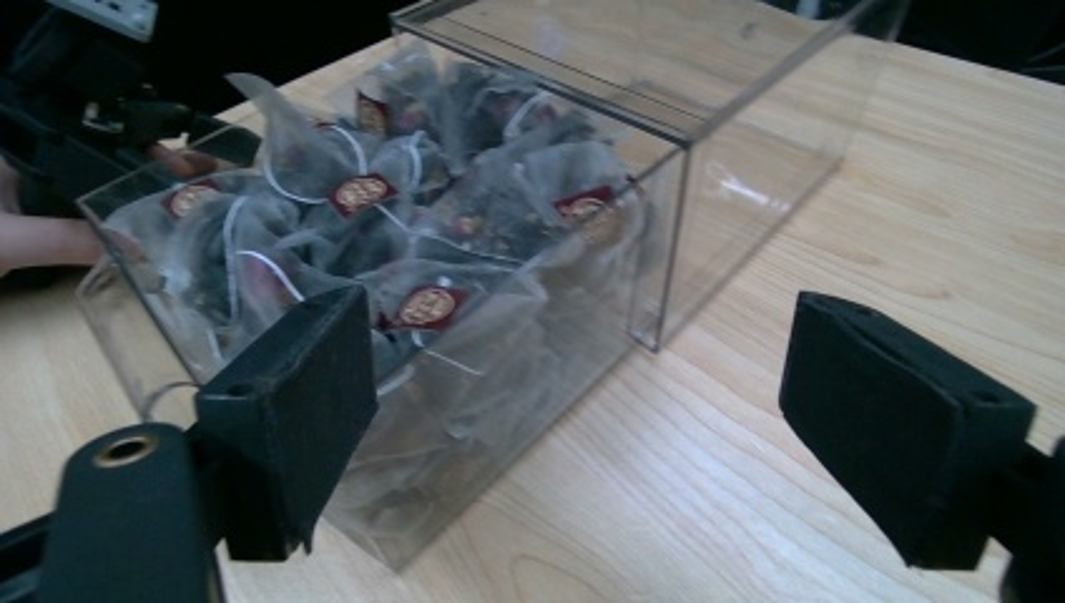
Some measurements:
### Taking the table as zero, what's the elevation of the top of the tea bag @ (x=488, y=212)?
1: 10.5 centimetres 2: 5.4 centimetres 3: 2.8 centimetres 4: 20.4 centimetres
1: 10.5 centimetres

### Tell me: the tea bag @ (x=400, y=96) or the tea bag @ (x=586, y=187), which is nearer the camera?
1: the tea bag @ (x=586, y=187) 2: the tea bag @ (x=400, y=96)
1: the tea bag @ (x=586, y=187)

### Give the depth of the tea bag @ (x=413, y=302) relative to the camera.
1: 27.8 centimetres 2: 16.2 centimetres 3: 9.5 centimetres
2: 16.2 centimetres

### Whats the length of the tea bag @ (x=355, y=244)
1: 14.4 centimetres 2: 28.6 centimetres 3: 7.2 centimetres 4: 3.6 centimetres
4: 3.6 centimetres

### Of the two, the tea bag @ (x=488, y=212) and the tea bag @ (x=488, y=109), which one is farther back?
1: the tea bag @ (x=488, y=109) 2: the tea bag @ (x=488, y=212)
1: the tea bag @ (x=488, y=109)

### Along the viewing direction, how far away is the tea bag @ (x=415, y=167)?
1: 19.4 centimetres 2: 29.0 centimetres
1: 19.4 centimetres

